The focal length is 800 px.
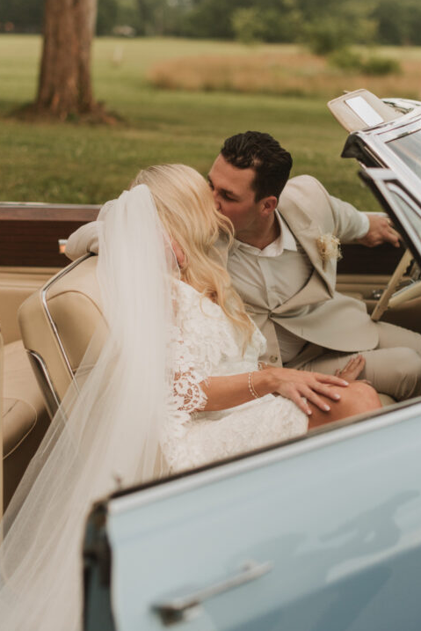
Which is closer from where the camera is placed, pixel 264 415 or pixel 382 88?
pixel 264 415

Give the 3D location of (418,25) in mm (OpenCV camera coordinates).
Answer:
(2560, -3566, 9705)

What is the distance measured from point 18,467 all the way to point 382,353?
4.10 ft

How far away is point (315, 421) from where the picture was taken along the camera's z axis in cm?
203

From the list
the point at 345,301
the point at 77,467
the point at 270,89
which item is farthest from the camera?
the point at 270,89

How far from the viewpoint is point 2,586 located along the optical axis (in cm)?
196

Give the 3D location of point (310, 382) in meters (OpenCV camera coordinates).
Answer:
(0.26, 0.17, 2.05)

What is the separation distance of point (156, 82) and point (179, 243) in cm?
774

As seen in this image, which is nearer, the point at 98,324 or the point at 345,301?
the point at 98,324

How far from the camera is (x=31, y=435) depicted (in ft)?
8.89

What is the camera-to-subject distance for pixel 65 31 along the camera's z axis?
27.3 feet

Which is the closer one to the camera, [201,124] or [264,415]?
[264,415]

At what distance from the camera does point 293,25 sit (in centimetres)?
970

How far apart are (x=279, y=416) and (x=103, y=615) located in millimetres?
994

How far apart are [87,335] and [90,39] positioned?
284 inches

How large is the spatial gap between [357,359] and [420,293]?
43 cm

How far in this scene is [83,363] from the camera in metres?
1.95

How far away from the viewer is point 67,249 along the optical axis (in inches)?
94.0

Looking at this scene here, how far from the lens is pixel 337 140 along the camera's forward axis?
936 cm

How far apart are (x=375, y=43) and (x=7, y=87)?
14.7 ft

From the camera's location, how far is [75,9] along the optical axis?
8.27 metres

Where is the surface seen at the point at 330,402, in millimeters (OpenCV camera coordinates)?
(303, 218, 2018)

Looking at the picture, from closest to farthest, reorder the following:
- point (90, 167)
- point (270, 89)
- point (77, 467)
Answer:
point (77, 467) → point (90, 167) → point (270, 89)
